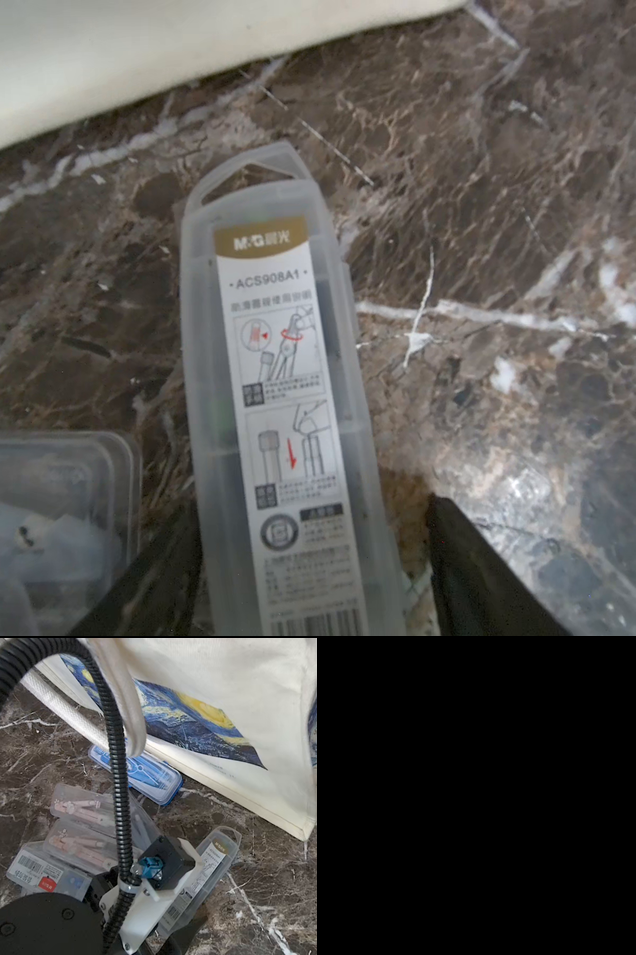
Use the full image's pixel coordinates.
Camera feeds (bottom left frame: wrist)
Question: Say which is more distant from the camera: pixel (264, 881) or the handle @ (125, 697). Reply in plain English.
Answer: It would be pixel (264, 881).

Question: Say which is more distant from the camera: pixel (248, 870) or pixel (236, 708). Reply in plain English.
Answer: It would be pixel (248, 870).

Question: Say which is more distant from the camera: pixel (255, 915) or pixel (69, 925). Reply in plain English.
Answer: It would be pixel (255, 915).

Question: Say which is more distant from the camera: pixel (222, 757) or pixel (226, 709). Reply in plain English.
Answer: It would be pixel (222, 757).

